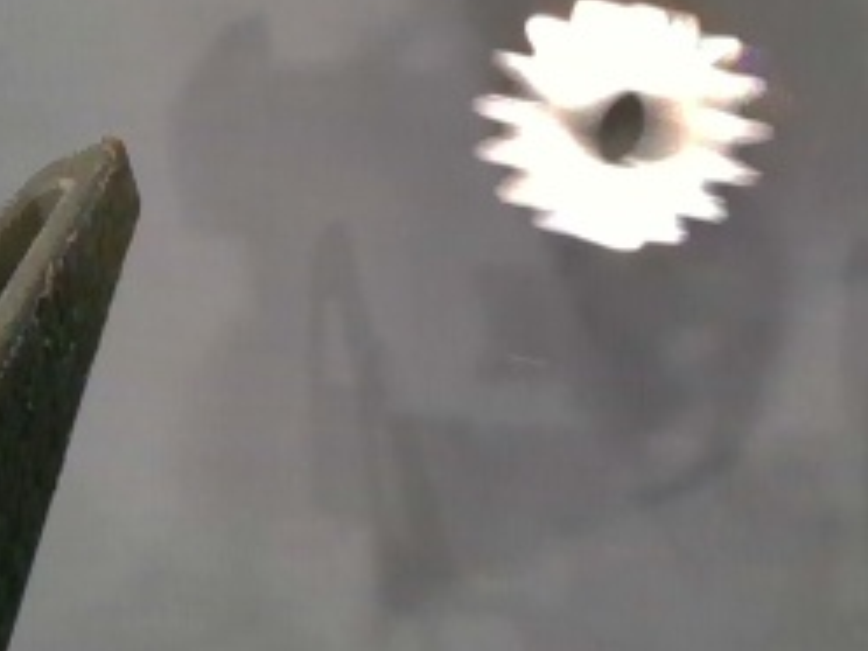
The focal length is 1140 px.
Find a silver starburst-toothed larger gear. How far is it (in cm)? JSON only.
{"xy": [624, 124], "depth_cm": 19.3}
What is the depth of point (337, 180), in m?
0.22
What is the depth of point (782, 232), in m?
0.22
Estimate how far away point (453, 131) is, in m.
0.21
